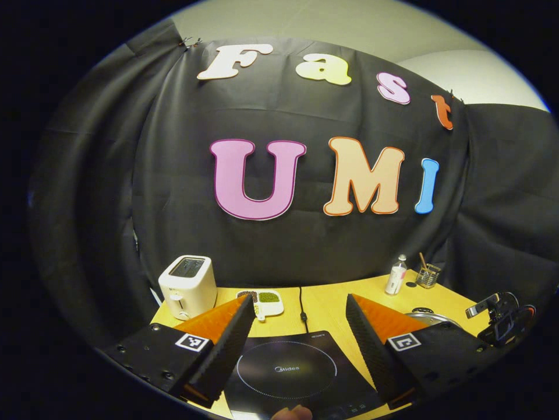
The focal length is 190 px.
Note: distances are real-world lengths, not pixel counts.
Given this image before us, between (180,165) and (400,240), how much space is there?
0.935 m

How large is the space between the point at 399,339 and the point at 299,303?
0.580 m

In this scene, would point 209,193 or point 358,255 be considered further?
point 358,255

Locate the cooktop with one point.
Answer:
[289,367]

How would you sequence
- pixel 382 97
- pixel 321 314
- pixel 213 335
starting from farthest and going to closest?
1. pixel 382 97
2. pixel 321 314
3. pixel 213 335

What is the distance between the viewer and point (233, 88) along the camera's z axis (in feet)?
1.665

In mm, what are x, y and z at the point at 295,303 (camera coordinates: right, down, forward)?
(46, 358, 554)

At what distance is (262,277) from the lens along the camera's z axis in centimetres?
65.1

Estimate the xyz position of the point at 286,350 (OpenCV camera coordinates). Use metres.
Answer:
(0.002, 0.352, 0.299)

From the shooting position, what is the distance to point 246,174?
0.566 metres

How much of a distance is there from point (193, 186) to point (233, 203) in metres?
0.150

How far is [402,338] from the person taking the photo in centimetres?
5.3

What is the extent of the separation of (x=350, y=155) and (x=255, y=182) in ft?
1.078

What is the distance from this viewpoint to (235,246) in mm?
612

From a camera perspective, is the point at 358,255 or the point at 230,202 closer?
the point at 230,202

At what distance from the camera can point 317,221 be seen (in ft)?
2.033

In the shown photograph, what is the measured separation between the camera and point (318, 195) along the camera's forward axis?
0.600 m

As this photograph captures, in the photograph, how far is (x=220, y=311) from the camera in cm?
11.0
